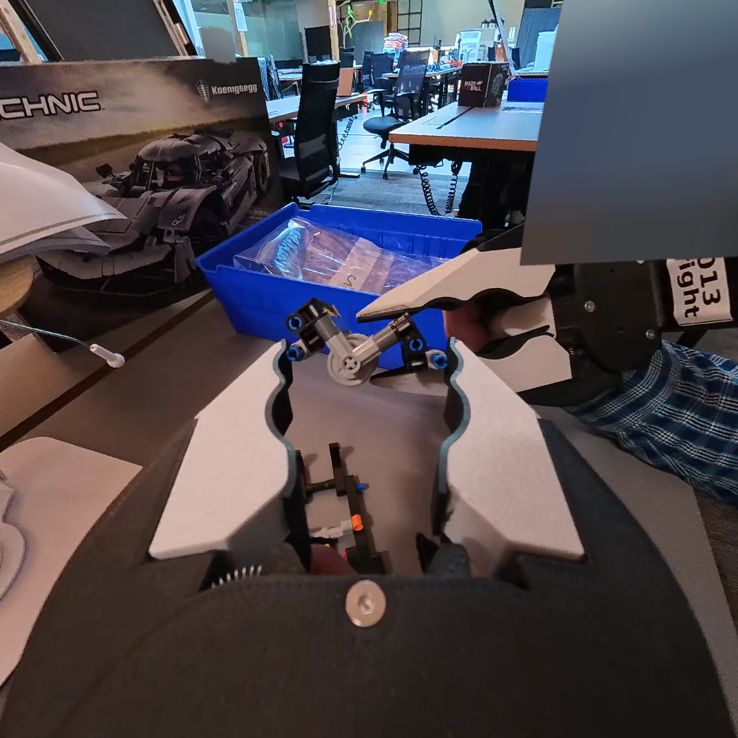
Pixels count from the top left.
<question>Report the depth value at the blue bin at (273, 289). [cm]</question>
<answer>34.7 centimetres.</answer>
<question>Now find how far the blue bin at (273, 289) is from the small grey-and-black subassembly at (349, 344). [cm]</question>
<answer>25.2 centimetres.</answer>
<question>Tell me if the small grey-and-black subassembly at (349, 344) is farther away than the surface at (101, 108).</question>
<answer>No.</answer>
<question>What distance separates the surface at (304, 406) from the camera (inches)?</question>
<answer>13.3 inches.</answer>
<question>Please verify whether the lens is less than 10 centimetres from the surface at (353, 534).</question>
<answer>No.</answer>
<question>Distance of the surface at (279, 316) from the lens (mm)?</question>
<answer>378 millimetres.</answer>
